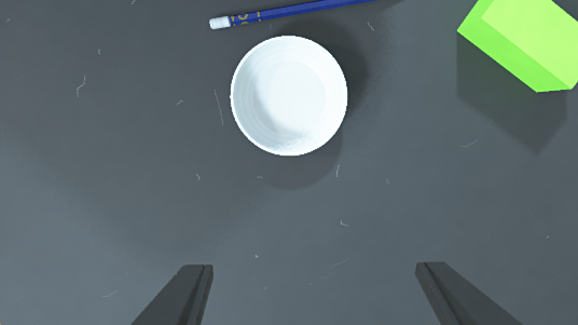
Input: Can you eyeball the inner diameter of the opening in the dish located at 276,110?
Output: roughly 81 millimetres
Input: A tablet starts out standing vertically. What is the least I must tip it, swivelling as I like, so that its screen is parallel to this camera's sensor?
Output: roughly 82°
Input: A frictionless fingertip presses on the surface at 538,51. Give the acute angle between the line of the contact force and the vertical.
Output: roughly 0°
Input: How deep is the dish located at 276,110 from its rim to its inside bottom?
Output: roughly 18 millimetres
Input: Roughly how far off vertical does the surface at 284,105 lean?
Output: roughly 90°
